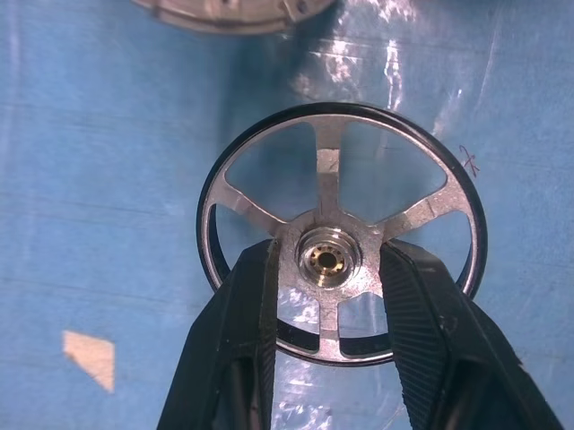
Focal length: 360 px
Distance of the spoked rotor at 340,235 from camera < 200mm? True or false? True
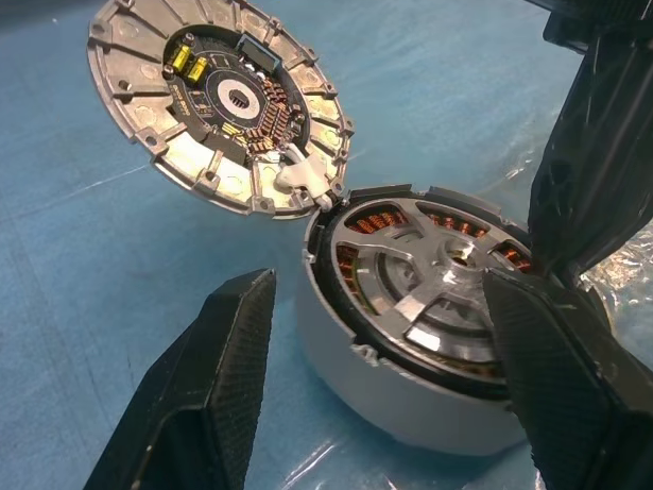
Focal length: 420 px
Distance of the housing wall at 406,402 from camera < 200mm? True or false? True
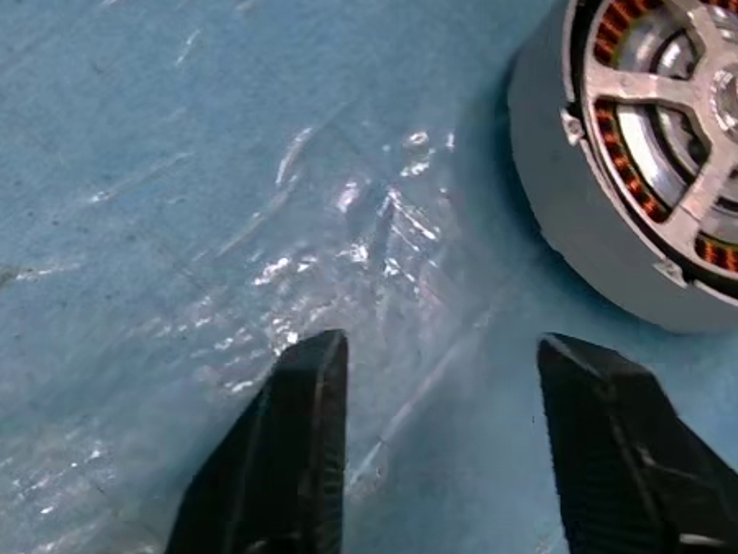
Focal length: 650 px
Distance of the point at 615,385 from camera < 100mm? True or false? True
